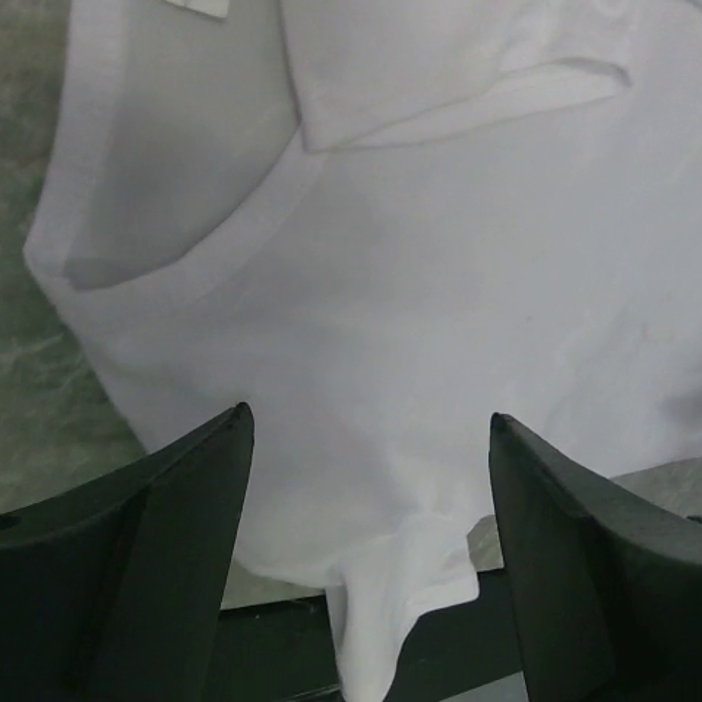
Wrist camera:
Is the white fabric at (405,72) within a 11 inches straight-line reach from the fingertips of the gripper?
yes
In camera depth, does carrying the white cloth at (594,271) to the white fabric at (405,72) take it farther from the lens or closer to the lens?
closer
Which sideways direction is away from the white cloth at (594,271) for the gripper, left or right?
left
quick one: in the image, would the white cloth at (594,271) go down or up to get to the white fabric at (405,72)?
up
